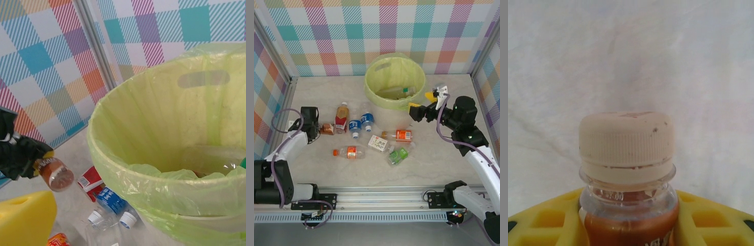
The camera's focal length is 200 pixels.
**Question:** Is the tool tip left of the yellow-green bag at pixel x=144, y=118? (Y/N)
**Answer:** N

**Question:** How deep is the yellow-green bag at pixel x=144, y=118 relative to the fingertips, in the gripper's pointing direction?
**Answer:** 10.3 inches

